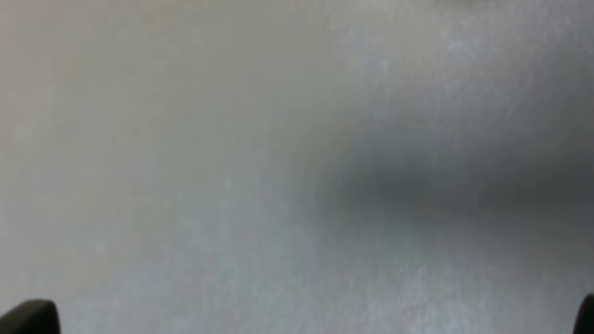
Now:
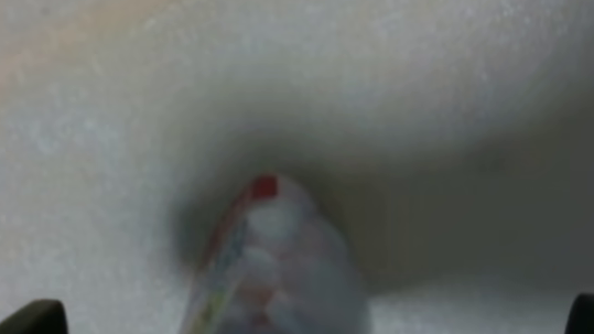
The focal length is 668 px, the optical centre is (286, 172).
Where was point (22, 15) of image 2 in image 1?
out of view
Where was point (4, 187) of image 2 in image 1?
out of view
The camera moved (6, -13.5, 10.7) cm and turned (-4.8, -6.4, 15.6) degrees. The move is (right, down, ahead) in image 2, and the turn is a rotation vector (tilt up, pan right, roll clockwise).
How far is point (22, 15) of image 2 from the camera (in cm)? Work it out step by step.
Match in image 1: out of view, so can't triangulate
Depth ~ 12.5 cm
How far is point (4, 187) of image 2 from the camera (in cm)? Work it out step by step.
Match in image 1: out of view, so can't triangulate
Depth ~ 13.4 cm
